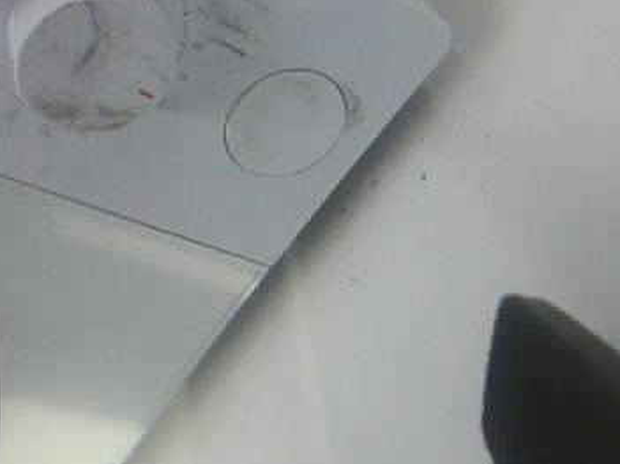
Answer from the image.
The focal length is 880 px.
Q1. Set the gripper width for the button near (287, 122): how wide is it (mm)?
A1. 35 mm

